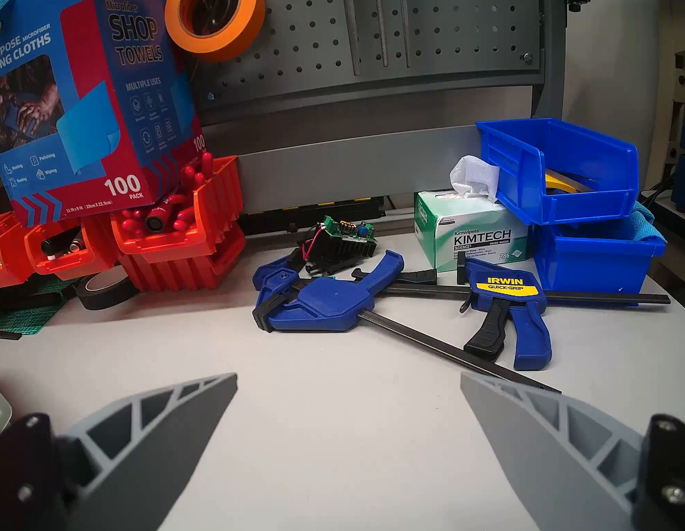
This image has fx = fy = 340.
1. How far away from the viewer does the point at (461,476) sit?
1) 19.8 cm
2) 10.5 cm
1)
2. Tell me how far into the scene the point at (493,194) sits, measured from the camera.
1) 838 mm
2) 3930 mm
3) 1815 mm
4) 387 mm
4)
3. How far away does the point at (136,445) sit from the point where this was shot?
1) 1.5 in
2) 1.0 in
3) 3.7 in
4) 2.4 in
4)
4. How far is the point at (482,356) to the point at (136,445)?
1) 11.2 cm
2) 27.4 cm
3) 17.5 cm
2)
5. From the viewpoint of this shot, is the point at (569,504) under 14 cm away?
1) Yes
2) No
1)
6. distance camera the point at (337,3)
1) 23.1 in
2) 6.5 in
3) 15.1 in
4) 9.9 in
3)
